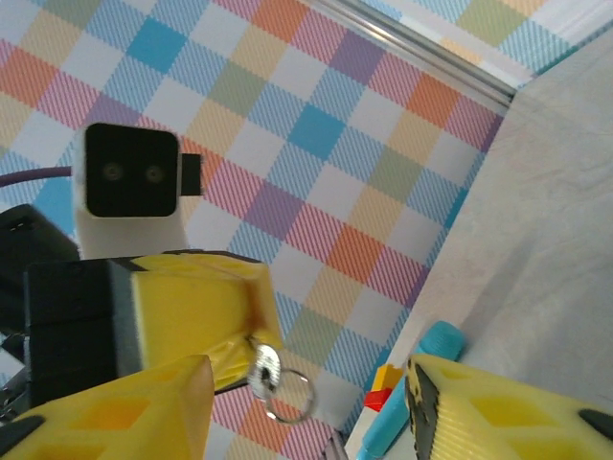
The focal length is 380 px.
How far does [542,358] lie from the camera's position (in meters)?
0.33

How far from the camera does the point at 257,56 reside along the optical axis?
0.73 metres

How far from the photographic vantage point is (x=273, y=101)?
0.73 m

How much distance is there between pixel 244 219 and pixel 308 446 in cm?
43.3

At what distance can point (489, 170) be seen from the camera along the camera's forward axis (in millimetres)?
628

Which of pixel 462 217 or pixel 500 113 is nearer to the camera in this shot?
pixel 462 217

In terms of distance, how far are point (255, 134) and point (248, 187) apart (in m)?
0.10

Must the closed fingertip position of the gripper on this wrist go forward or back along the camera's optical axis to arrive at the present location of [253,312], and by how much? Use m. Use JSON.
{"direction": "forward", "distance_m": 0.018}

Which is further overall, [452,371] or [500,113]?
[500,113]

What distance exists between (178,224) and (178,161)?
0.03m

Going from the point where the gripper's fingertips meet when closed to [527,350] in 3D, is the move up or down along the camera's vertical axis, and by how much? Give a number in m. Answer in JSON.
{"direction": "down", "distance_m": 0.077}

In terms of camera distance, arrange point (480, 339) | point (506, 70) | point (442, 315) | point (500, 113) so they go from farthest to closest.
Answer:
1. point (500, 113)
2. point (506, 70)
3. point (442, 315)
4. point (480, 339)

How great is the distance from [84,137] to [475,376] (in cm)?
16.7

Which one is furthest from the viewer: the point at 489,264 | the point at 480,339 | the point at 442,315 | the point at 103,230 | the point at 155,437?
the point at 442,315

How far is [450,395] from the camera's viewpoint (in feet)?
0.23

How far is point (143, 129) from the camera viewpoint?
0.17 m

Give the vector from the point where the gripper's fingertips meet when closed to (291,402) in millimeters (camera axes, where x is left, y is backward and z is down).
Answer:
(20, -595, 278)

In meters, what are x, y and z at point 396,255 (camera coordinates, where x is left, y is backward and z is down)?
(-0.180, -0.722, 0.046)

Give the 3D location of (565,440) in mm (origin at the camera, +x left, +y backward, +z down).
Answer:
(-40, -57, 32)

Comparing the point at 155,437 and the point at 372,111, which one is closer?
the point at 155,437

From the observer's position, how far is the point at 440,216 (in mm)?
735

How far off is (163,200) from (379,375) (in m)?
0.47

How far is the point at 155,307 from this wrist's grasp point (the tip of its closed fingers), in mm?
51

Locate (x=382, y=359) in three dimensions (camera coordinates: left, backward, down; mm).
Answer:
(-152, -706, 241)

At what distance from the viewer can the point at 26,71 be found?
702 mm

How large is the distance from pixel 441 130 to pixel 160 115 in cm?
54.7

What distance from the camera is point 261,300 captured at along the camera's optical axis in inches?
4.46
